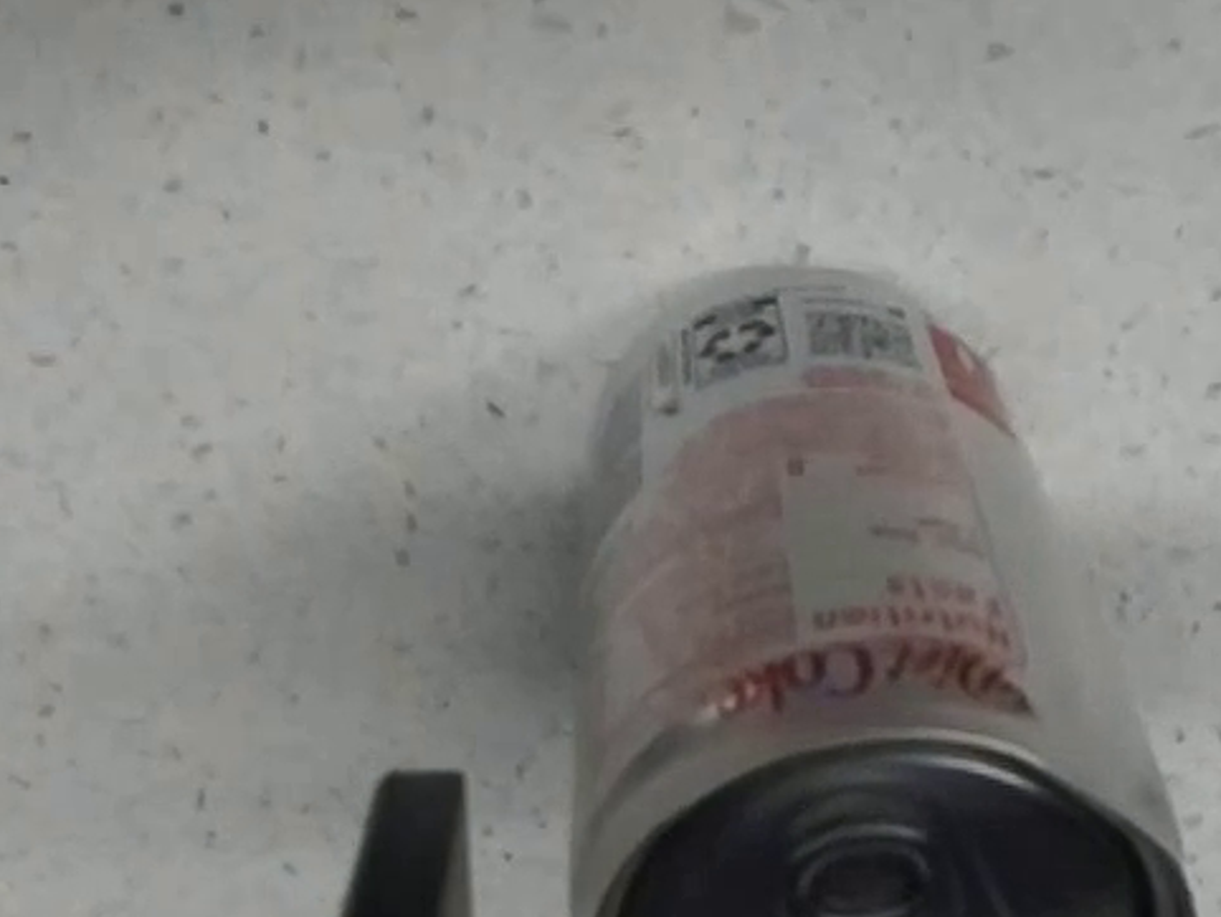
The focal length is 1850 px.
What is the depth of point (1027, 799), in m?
0.16
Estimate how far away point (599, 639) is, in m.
0.19
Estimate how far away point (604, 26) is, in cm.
22.4
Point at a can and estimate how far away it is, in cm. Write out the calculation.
Pixel: (877, 882)
Opposite edges: (577, 772), (1118, 674)
Span in the image = √((1118 − 577)² + (772 − 674)²) = 550 px
Actual span ≈ 5.1 cm
Depth = focal length × actual span / span in the image = 1850 × 5.1 / 550 = 17.2 cm
